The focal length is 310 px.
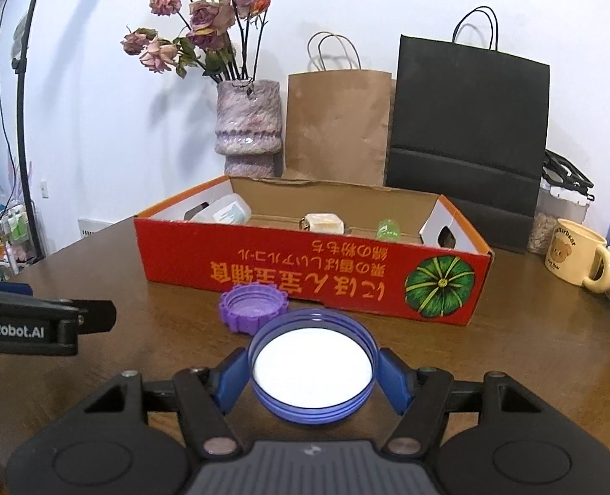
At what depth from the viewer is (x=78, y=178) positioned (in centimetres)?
99.8

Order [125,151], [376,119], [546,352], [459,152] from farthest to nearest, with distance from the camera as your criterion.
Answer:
1. [125,151]
2. [376,119]
3. [459,152]
4. [546,352]

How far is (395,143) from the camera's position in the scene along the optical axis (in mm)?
469

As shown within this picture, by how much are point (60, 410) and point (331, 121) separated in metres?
0.566

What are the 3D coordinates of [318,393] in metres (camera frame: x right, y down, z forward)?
(0.006, 0.065, 0.130)

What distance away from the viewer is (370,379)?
13.3cm

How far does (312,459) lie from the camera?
0.049 metres

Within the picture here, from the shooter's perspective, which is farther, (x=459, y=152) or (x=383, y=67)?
(x=383, y=67)

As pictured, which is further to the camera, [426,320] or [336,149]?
[336,149]

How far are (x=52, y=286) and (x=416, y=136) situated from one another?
0.555 meters

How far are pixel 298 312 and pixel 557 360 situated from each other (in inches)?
9.41

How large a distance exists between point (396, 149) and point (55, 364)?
1.692 feet

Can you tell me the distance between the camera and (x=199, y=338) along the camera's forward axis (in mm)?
227

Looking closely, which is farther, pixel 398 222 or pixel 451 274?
pixel 398 222

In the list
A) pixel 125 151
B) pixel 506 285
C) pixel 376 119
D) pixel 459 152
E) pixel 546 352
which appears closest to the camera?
pixel 546 352

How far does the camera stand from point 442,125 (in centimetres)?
43.2

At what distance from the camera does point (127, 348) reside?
0.208 m

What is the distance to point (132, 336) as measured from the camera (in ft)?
0.730

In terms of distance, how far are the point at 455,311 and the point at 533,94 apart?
1.272 ft

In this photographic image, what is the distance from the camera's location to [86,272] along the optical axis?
1.054ft

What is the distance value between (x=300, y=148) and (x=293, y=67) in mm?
192

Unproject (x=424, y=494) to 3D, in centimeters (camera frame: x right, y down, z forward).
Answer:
(2.0, 4.1, 3.7)

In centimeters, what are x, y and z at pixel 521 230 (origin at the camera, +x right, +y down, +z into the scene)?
(35.1, -3.8, 42.3)
